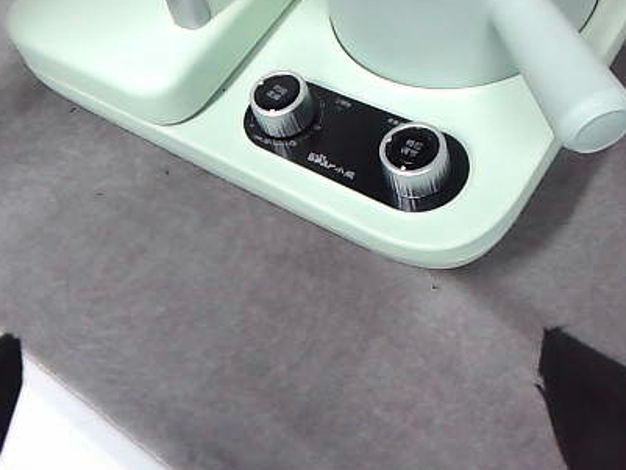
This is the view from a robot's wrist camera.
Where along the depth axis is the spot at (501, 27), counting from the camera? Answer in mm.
324 millimeters
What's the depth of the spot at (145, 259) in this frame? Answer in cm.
43.8 centimeters
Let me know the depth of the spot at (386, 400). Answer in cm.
36.4 centimeters
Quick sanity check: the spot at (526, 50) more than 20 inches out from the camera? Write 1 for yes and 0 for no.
0
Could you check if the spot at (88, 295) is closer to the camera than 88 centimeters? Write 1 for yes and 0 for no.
1
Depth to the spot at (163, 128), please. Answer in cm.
41.5 centimeters
